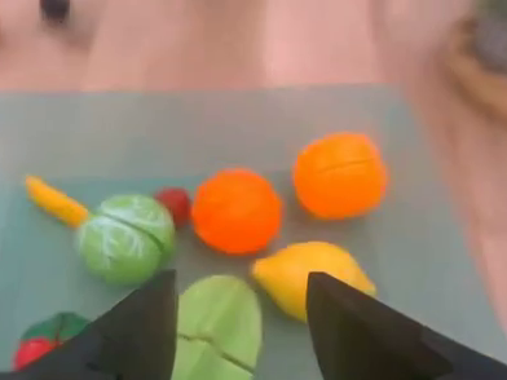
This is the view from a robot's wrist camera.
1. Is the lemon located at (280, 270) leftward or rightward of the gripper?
right
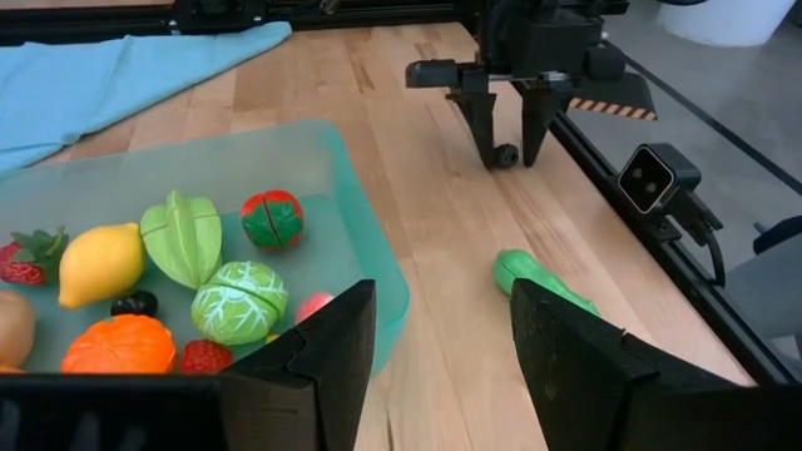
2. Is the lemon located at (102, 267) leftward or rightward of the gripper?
left
